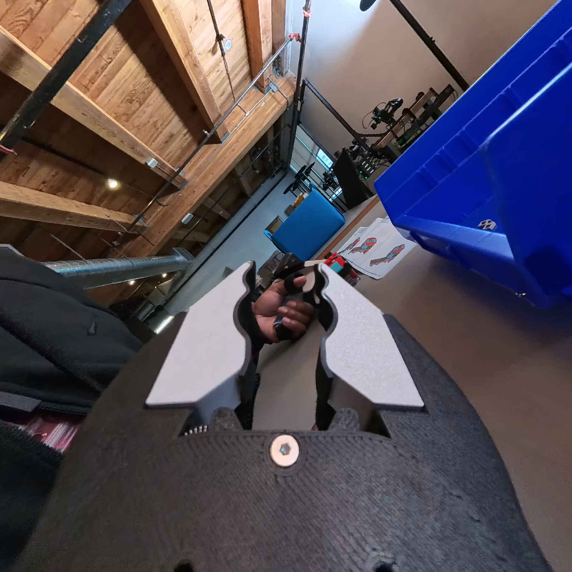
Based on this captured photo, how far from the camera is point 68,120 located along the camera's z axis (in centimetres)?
251.8

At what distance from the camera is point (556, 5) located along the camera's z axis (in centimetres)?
21.0

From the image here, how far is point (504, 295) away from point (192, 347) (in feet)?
0.657

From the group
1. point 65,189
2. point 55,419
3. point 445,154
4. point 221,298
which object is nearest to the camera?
point 221,298

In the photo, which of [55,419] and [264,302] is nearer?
[55,419]

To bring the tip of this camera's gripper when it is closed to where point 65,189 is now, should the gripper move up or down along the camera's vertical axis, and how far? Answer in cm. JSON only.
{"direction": "up", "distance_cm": 123.8}

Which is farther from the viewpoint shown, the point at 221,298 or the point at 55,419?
the point at 55,419

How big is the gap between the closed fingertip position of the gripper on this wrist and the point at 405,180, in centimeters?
21.1

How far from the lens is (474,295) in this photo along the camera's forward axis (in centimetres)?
18.5

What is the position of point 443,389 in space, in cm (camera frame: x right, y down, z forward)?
(4.5, 2.9, 6.8)

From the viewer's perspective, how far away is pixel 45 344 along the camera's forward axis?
23.8cm

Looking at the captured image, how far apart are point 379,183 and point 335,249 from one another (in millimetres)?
502

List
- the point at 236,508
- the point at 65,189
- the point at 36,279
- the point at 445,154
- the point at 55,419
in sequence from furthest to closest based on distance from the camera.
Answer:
1. the point at 65,189
2. the point at 36,279
3. the point at 445,154
4. the point at 55,419
5. the point at 236,508

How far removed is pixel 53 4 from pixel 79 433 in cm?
331.8

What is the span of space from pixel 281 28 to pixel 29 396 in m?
5.150

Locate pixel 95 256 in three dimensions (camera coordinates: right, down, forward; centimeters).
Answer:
(-352.9, -54.3, 443.9)

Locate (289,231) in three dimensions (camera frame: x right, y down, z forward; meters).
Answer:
(0.019, -0.323, 1.427)

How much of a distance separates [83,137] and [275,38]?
3.271 m

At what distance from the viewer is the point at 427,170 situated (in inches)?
10.39

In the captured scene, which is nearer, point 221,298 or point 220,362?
point 220,362

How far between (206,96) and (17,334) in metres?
4.250

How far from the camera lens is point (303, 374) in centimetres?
30.6

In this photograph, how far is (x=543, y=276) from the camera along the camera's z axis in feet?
0.345

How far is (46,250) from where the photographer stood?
139.50 inches

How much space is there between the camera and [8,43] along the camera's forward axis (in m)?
1.605

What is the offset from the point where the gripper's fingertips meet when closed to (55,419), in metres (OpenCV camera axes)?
(-0.203, 0.133, 0.060)

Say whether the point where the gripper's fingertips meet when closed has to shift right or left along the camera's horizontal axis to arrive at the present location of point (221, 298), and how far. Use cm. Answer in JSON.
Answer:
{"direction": "left", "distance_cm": 2.6}
